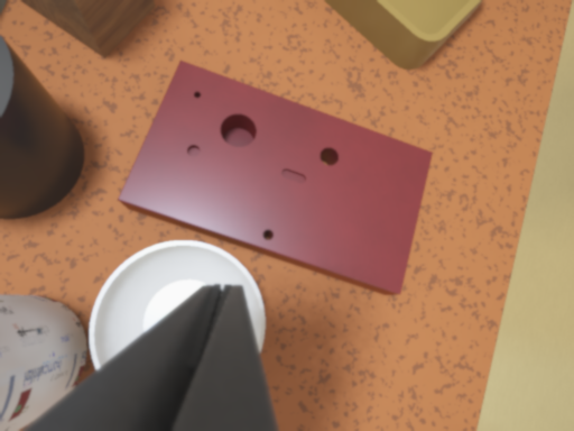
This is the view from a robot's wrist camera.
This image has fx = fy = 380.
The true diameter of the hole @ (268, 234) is 6 mm.
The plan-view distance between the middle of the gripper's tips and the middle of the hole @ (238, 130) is 102 mm.
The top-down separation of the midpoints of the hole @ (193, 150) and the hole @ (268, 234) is 68 mm.
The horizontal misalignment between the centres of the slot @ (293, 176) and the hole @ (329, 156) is 27 mm.
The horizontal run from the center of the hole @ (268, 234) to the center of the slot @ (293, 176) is 40 mm.
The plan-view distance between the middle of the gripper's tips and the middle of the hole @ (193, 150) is 90 mm.
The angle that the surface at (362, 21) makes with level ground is 90°.
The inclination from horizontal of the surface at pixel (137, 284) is 51°.
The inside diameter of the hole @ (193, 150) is 8 mm.
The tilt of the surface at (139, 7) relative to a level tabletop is 90°.
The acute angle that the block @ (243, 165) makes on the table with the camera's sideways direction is 17°.
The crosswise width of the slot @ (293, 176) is 6 mm.
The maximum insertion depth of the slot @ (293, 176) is 3 mm.
